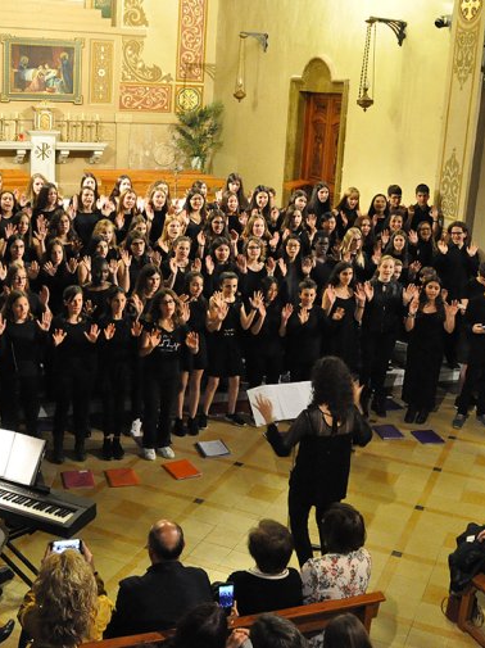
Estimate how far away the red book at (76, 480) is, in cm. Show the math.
Endpoints: (61, 480), (94, 478)
True span ≈ 26.1 cm
Span in the image = √((94 − 61)² + (480 − 478)²) = 33 px
Focal length ≈ 940 px
Depth = focal length × true span ÷ span in the image = 940 × 26.1 ÷ 33 = 743.5 cm
